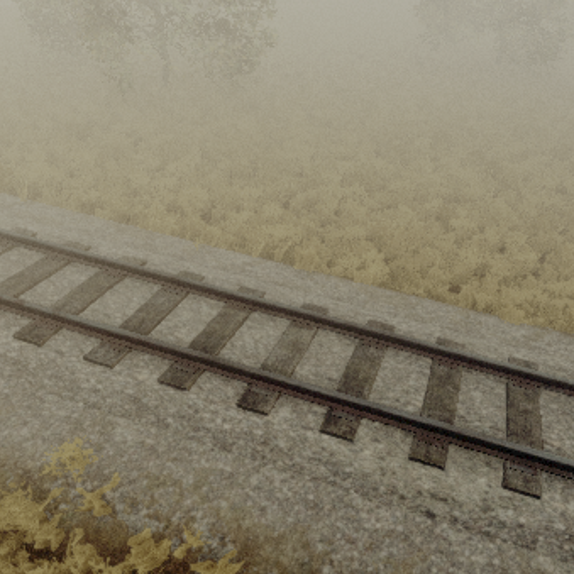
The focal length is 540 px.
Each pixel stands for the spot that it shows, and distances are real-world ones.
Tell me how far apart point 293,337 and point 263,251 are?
11.9ft

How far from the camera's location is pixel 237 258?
1011 cm

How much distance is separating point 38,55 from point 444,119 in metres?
15.6

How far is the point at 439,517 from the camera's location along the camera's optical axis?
5552mm

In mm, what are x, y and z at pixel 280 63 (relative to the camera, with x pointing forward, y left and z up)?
(25426, 193, 10017)

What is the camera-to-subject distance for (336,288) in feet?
30.9

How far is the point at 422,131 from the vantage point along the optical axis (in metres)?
18.7

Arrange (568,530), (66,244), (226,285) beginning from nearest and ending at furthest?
(568,530) → (226,285) → (66,244)

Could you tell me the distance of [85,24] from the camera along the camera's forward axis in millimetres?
17158

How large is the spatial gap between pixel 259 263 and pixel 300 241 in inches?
78.4

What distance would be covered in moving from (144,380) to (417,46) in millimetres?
32440

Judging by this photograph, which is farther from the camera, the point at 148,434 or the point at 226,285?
the point at 226,285

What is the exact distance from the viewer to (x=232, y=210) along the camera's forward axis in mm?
12739

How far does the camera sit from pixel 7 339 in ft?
24.7

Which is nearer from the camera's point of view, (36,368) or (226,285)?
(36,368)

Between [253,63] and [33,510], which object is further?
[253,63]

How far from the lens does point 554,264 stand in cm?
1136

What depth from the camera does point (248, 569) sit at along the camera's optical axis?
17.0 feet

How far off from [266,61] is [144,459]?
2244 cm

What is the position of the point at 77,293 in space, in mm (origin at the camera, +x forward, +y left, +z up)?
(8428, 3117, -135)

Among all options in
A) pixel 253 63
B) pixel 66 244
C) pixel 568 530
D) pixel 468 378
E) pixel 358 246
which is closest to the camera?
pixel 568 530

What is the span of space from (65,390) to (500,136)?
16931 mm

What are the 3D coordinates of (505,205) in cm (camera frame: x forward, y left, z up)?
(1332, -549, 200)
